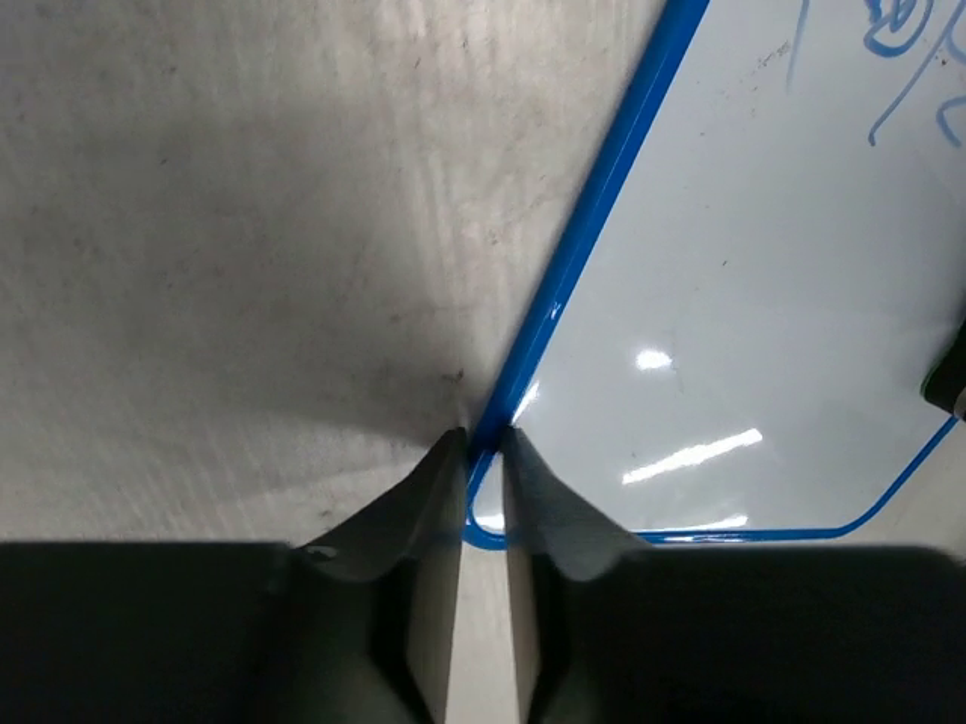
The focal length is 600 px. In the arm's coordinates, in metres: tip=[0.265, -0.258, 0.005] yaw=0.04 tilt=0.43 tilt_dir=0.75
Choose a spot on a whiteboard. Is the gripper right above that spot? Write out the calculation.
Whiteboard: at (752, 328)
Going straight down, the gripper lands at: (458, 443)
Error right in the image ≈ 0.083 m
Error up in the image ≈ 0.020 m
Image right, in the arm's axes = (cos(yaw), sin(yaw)) = (cos(0.04), sin(0.04)) = (0.999, 0.040)
Image up, in the arm's axes = (-sin(yaw), cos(yaw)) = (-0.040, 0.999)
Move = error right · image right + error up · image up = 0.083 · (0.999, 0.040) + 0.020 · (-0.040, 0.999) = (0.082, 0.023) m
Goal = tip + move = (0.265, -0.258) + (0.082, 0.023) = (0.347, -0.235) m
Distance to move = √(0.082² + 0.023²) = 0.085 m
Lined up (within 0.02 m)? 0.085 ≥ 0.02, so no
